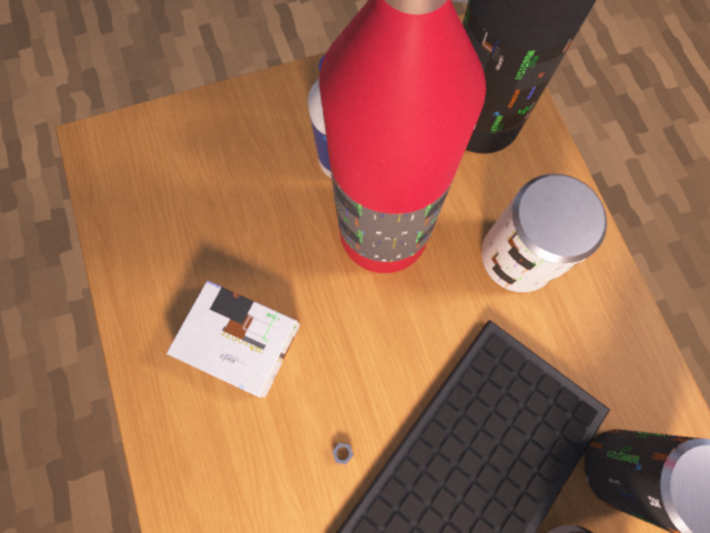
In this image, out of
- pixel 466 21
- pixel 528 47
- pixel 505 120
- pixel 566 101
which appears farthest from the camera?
pixel 566 101

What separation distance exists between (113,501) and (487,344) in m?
1.18

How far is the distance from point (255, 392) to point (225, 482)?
8.4 cm

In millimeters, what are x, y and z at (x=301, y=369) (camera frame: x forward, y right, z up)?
(447, -48, -93)

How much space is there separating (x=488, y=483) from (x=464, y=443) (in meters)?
0.04

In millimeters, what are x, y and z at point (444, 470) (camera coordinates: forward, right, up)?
(405, 75, -170)

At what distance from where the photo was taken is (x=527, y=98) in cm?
41.2

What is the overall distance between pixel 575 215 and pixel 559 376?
151mm

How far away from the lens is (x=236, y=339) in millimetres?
425

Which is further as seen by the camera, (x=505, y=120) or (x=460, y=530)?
(x=505, y=120)

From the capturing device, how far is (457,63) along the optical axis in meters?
0.22

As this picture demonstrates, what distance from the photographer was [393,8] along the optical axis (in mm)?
193

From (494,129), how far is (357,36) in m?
0.27

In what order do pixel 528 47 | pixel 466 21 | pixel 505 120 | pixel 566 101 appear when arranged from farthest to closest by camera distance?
pixel 566 101 → pixel 505 120 → pixel 466 21 → pixel 528 47

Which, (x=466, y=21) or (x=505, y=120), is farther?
(x=505, y=120)

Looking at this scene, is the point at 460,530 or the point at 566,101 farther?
the point at 566,101

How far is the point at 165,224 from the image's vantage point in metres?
0.49

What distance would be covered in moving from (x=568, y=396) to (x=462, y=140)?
0.913ft

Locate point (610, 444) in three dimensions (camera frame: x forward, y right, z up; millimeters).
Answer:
(387, 209, -145)

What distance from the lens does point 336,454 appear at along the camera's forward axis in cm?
42.0

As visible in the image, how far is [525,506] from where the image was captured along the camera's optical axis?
0.40 m

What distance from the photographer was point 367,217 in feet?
1.10

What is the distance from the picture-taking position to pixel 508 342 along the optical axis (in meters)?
0.43
